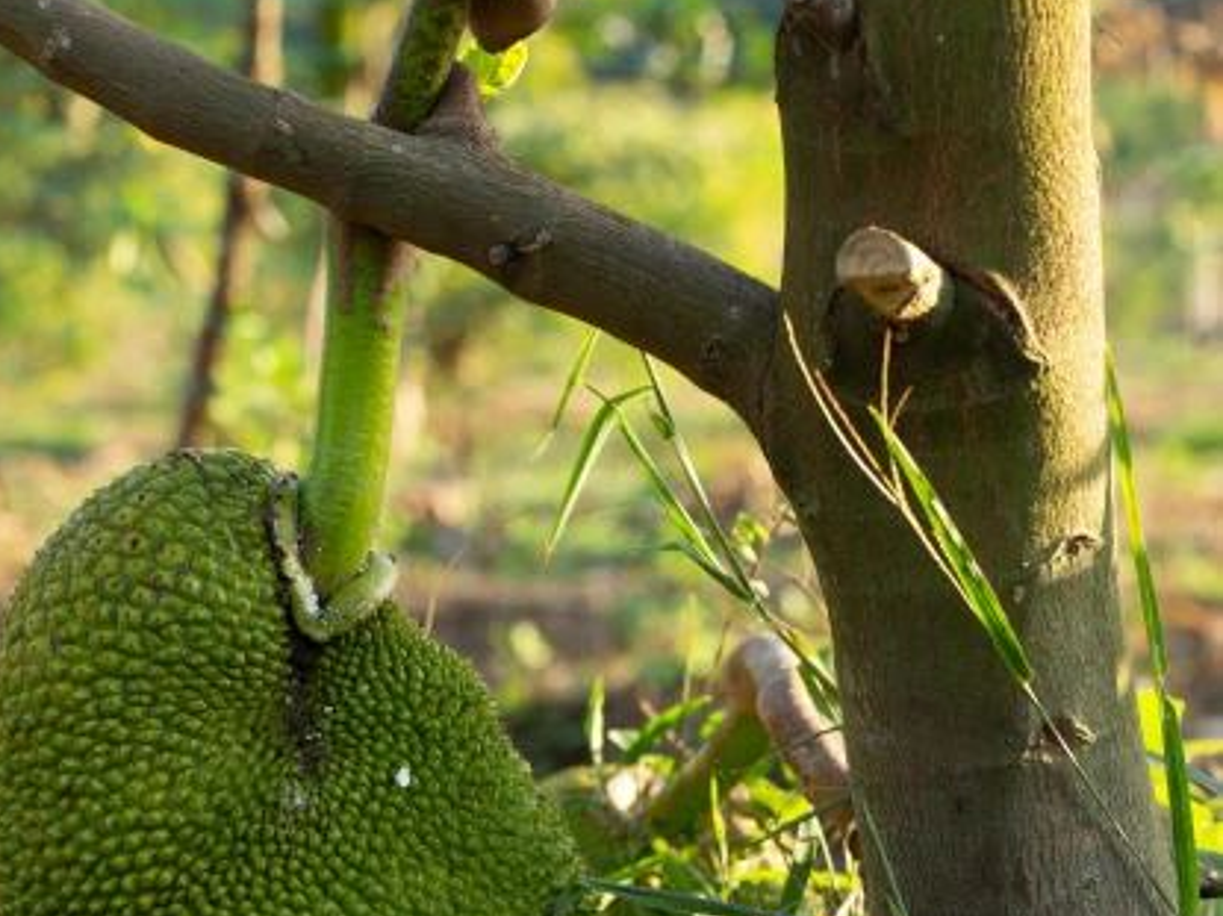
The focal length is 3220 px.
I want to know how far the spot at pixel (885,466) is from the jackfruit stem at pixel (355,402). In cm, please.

Approx. 19.6 centimetres

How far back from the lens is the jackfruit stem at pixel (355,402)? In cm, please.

Approx. 115.1 centimetres

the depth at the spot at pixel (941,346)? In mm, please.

Approx. 1060 millimetres

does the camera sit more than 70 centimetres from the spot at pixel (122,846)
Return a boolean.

True

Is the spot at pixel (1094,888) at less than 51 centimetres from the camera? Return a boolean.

False

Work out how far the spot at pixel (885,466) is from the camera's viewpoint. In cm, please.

Approx. 108.1 centimetres

